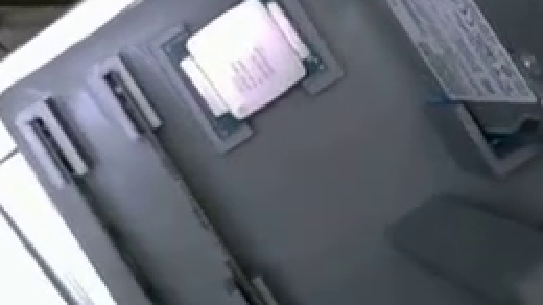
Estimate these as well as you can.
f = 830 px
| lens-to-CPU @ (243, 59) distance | 35.3 cm |
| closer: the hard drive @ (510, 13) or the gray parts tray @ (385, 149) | The hard drive |
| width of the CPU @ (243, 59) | 5.0 cm |
